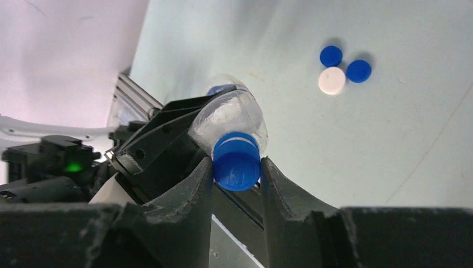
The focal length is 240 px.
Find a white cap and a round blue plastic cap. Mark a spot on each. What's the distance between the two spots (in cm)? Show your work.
White cap: pixel (332, 78), depth: about 34.5 cm
Round blue plastic cap: pixel (331, 54), depth: about 34.5 cm
Offset across the image: about 3.5 cm
Depth offset = 34.5 - 34.5 = 0.0 cm
Straight-line distance = sqrt(offset across the image^2 + depth offset^2) = sqrt(3.5^2 + 0.0^2) = 3.5 cm
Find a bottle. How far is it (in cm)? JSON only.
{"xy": [223, 125], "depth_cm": 18.3}
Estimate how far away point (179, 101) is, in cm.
25.5
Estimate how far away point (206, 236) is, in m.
0.108
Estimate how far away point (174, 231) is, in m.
0.059
